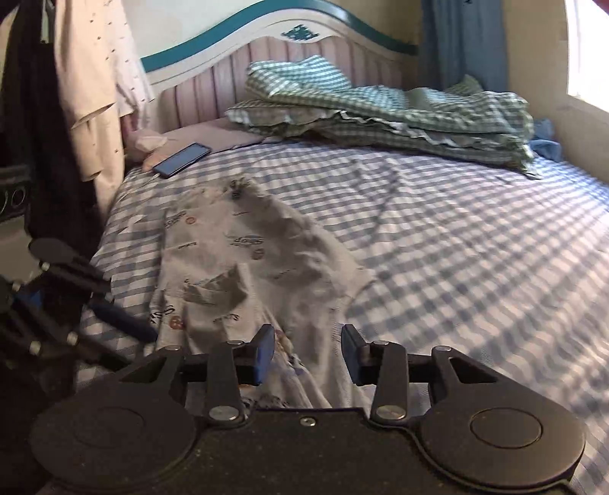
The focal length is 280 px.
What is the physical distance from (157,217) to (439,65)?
1.405 metres

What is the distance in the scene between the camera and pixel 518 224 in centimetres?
37.9

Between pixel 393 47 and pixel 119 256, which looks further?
pixel 393 47

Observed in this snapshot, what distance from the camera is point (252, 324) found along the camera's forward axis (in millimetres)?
218

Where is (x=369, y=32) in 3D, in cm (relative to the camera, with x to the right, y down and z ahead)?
(30.3, -112.8, 104.5)

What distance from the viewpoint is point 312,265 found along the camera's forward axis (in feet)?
0.910

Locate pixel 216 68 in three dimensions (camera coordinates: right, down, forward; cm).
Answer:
(-36.3, -75.9, 89.1)

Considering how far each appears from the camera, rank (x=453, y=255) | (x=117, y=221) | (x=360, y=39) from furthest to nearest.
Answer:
(x=360, y=39) → (x=117, y=221) → (x=453, y=255)

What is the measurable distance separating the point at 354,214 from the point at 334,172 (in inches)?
7.24

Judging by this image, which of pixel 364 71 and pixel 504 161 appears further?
pixel 364 71

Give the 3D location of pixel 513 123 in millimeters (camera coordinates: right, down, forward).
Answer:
(546, -369, 545)

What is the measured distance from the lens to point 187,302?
0.859 feet

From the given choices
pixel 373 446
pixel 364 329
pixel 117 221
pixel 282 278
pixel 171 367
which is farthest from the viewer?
pixel 117 221

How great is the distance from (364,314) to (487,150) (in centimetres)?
61.0

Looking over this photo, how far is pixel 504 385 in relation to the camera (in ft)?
0.188

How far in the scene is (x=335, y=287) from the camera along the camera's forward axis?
0.250m

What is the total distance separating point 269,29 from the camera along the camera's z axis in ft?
2.908

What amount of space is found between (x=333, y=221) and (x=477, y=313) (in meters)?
0.232

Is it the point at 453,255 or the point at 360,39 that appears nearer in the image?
the point at 453,255

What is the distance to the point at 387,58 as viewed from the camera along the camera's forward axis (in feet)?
3.759

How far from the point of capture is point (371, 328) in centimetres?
25.1

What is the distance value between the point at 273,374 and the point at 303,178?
0.430 m

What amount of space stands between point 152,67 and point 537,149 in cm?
148.5
